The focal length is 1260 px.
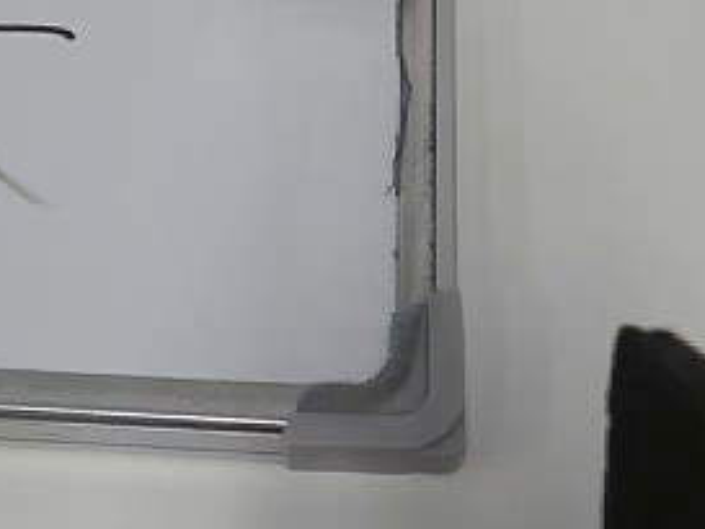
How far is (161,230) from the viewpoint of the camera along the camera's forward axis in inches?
14.66

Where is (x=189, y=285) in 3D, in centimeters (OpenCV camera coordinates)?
(-4.7, 0.6, 36.3)

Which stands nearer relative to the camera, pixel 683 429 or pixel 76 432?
pixel 683 429

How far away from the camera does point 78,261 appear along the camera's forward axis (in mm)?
367

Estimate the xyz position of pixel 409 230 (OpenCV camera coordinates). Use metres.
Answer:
(0.016, -0.010, 0.370)

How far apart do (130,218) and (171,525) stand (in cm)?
9.2

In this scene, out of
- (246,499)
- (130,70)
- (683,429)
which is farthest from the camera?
(130,70)

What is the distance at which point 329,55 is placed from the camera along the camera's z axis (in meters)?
0.405

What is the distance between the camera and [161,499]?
1.112 feet

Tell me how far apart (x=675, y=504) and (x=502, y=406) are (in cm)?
25.0

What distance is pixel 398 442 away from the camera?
0.331 m

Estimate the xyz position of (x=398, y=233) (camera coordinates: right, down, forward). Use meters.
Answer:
(0.013, -0.009, 0.370)

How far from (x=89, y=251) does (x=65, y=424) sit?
5.5cm

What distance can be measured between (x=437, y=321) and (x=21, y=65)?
0.162 meters

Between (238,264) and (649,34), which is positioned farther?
(649,34)

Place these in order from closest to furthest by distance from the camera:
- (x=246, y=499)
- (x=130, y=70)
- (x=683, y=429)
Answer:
(x=683, y=429), (x=246, y=499), (x=130, y=70)

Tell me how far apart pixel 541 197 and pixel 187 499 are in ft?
0.455

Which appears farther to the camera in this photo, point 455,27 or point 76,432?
point 455,27

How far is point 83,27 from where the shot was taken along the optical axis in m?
0.413

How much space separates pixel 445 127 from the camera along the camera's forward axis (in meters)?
0.392

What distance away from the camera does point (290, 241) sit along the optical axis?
37.1cm

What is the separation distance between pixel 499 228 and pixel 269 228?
0.069m

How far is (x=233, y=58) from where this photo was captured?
1.329ft
